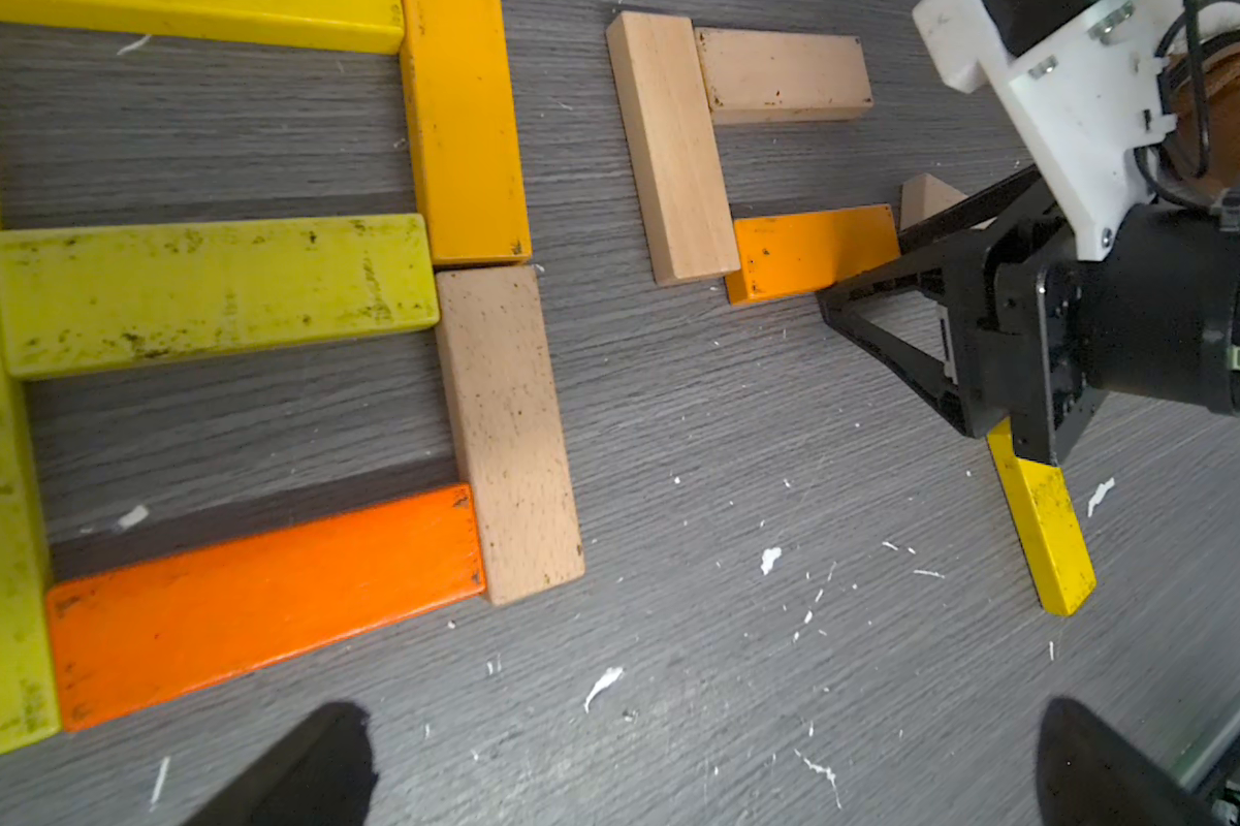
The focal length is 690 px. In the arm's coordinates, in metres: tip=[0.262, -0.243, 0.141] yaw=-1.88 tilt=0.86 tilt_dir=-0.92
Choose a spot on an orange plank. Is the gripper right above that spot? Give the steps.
Orange plank: at (161, 628)
Spot straight below the gripper: (445, 621)
Offset right in the image ≈ -0.066 m
Offset up in the image ≈ 0.005 m
Image right, in the arm's axes = (cos(yaw), sin(yaw)) = (cos(-1.88), sin(-1.88)) = (-0.304, -0.953)
Image up, in the arm's axes = (-sin(yaw), cos(yaw)) = (0.953, -0.304)
Move = offset right · image right + offset up · image up = -0.066 · (-0.304, -0.953) + 0.005 · (0.953, -0.304) = (0.025, 0.061) m
Target = tip + move = (0.262, -0.243) + (0.025, 0.061) = (0.287, -0.182) m
Distance to move = √(0.025² + 0.061²) = 0.066 m
Lined up (within 0.02 m)? 0.066 ≥ 0.02, so no
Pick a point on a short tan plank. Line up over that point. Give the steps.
Short tan plank: at (498, 374)
Spot straight below the gripper: (445, 621)
Offset right in the image ≈ 0.007 m
Offset up in the image ≈ 0.065 m
Image right, in the arm's axes = (cos(yaw), sin(yaw)) = (cos(-1.88), sin(-1.88)) = (-0.304, -0.953)
Image up, in the arm's axes = (-sin(yaw), cos(yaw)) = (0.953, -0.304)
Move = offset right · image right + offset up · image up = 0.007 · (-0.304, -0.953) + 0.065 · (0.953, -0.304) = (0.060, -0.026) m
Target = tip + move = (0.262, -0.243) + (0.060, -0.026) = (0.322, -0.269) m
Distance to move = √(0.060² + (-0.026)²) = 0.065 m
Lined up already (within 0.02 m)? 0.065 ≥ 0.02, so no
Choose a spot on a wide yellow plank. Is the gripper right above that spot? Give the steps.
Wide yellow plank: at (113, 296)
Spot straight below the gripper: (445, 621)
Offset right in the image ≈ -0.082 m
Offset up in the image ≈ 0.075 m
Image right, in the arm's axes = (cos(yaw), sin(yaw)) = (cos(-1.88), sin(-1.88)) = (-0.304, -0.953)
Image up, in the arm's axes = (-sin(yaw), cos(yaw)) = (0.953, -0.304)
Move = offset right · image right + offset up · image up = -0.082 · (-0.304, -0.953) + 0.075 · (0.953, -0.304) = (0.096, 0.055) m
Target = tip + move = (0.262, -0.243) + (0.096, 0.055) = (0.358, -0.188) m
Distance to move = √(0.096² + 0.055²) = 0.111 m
Lined up (within 0.02 m)? 0.111 ≥ 0.02, so no
